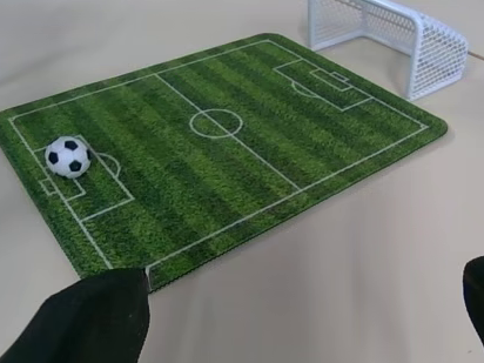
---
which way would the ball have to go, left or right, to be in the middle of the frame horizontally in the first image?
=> right
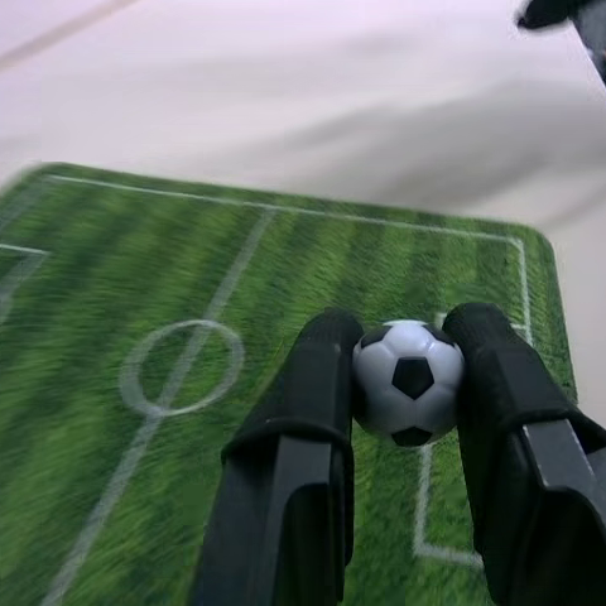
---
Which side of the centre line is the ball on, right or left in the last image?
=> right
